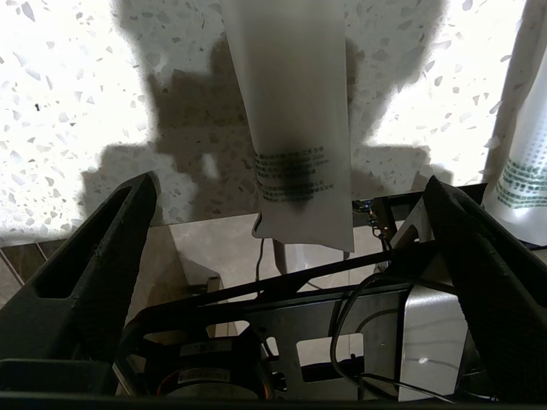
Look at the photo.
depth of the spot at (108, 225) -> 4.0 in
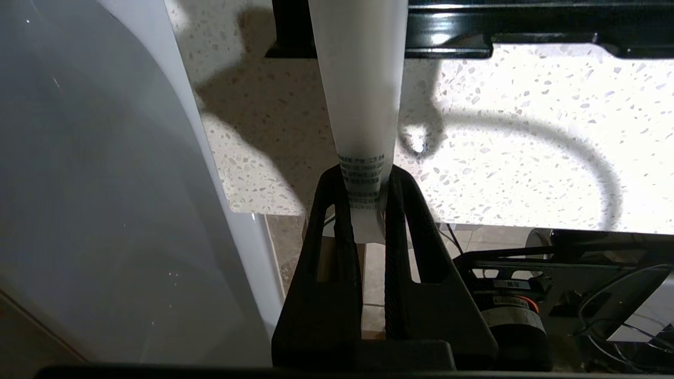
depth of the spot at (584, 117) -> 7.4 in
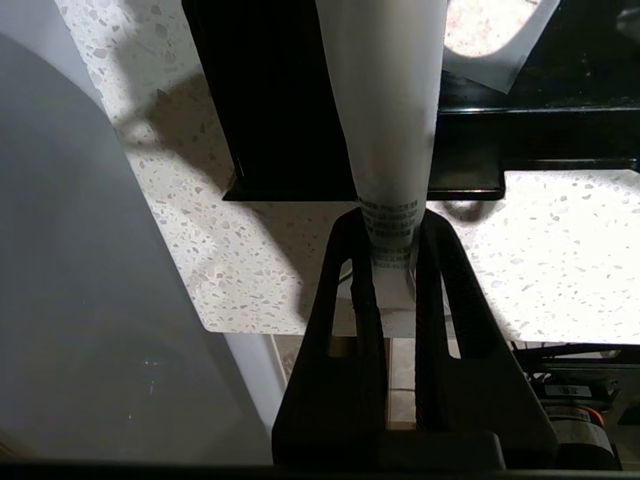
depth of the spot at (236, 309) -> 10.0 in
